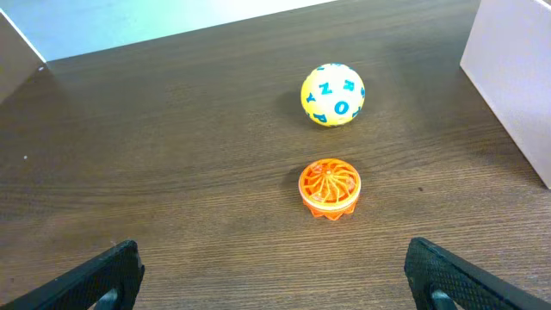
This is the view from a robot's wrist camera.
Q: How far is the yellow ball from me, looking through this camera? (in centimetres) A rough figure will do. Format: JSON
A: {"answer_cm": 27}
Q: aim check on the orange toy, tolerance 5 cm
Format: JSON
A: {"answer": false}
Q: How far should the fingers shift up or down, in the wrist frame, to be in line with the yellow ball? (in centimetres) A rough figure will do. Format: JSON Use signs: + is up.
A: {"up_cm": 1}
